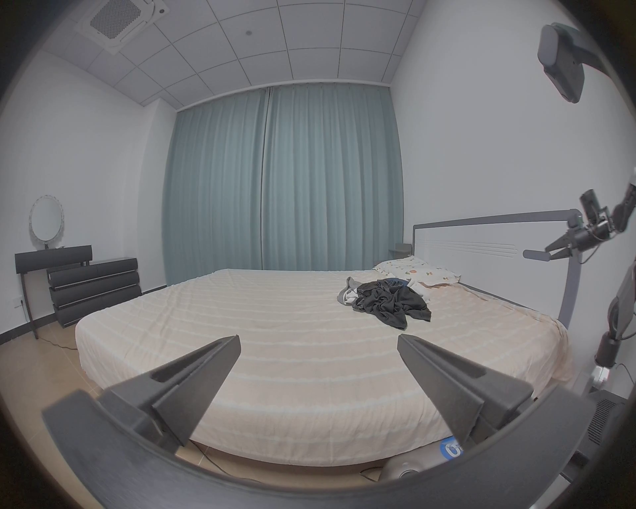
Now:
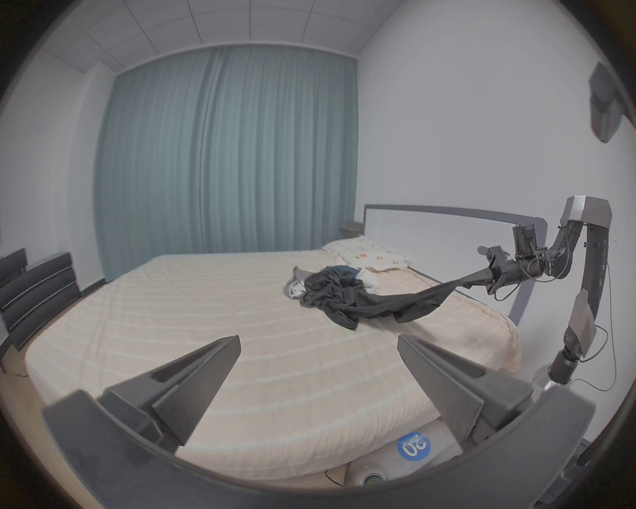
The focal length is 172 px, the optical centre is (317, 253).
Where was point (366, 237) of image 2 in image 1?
[416, 257]
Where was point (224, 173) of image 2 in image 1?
[282, 200]
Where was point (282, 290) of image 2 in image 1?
[336, 298]
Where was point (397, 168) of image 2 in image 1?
[440, 187]
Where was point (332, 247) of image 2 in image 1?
[383, 267]
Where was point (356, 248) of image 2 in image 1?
[406, 266]
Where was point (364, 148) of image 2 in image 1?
[408, 172]
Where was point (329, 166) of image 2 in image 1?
[377, 191]
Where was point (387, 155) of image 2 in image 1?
[430, 175]
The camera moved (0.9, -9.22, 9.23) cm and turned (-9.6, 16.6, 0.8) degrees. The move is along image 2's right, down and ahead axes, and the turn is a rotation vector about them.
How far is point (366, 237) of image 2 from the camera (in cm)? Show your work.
Same point in image 1: (416, 257)
Lens distortion: too large to triangulate
Depth ≈ 161.9 cm
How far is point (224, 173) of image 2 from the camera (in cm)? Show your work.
Same point in image 1: (282, 200)
Lens distortion: too large to triangulate
Depth ≈ 152.8 cm
